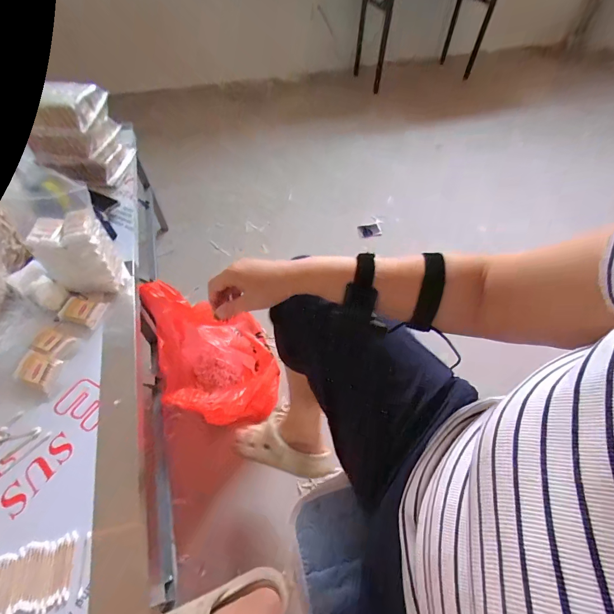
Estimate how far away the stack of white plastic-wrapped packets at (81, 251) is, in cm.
67.7
